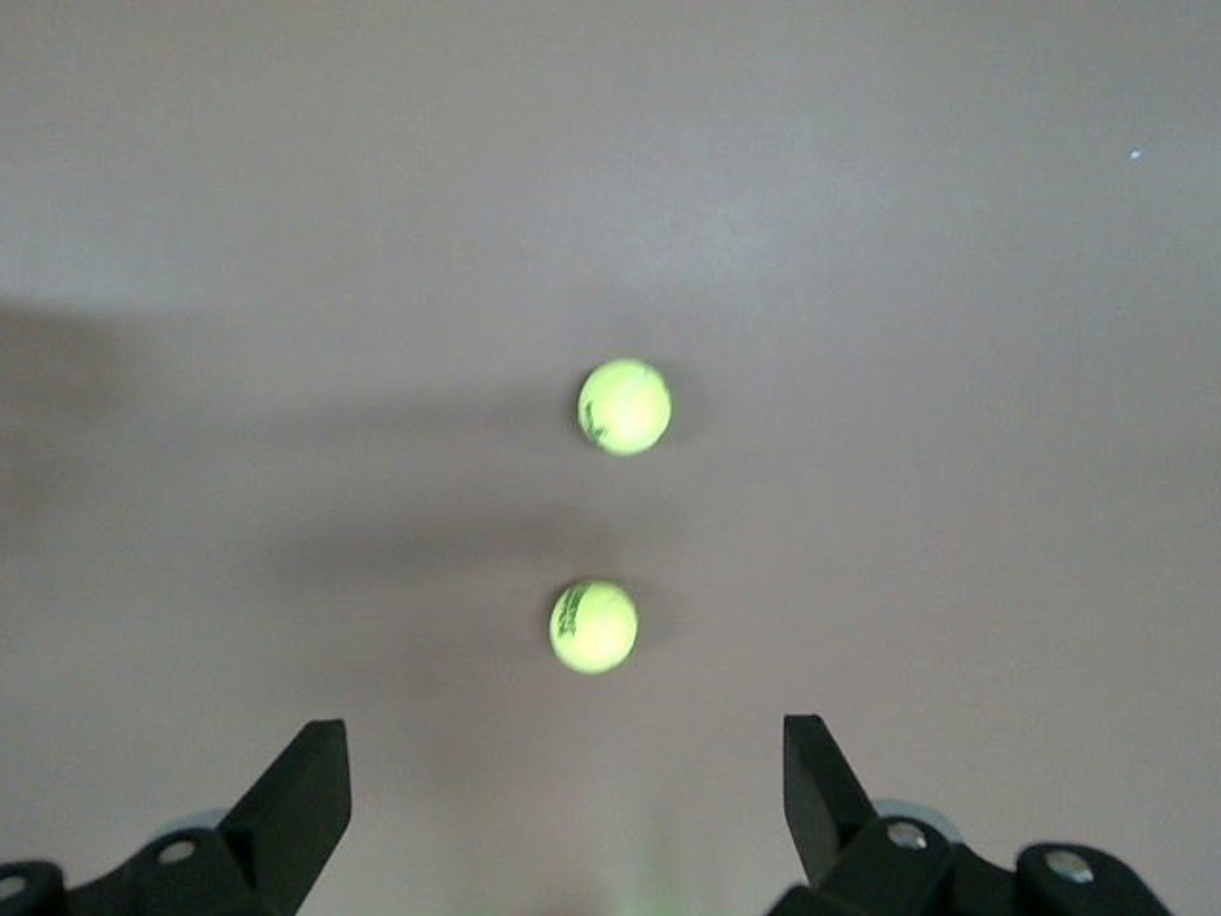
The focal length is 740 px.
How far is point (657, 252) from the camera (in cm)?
55.6
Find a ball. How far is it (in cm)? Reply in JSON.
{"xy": [624, 395], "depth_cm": 52.2}
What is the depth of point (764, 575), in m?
0.613
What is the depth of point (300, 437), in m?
0.578
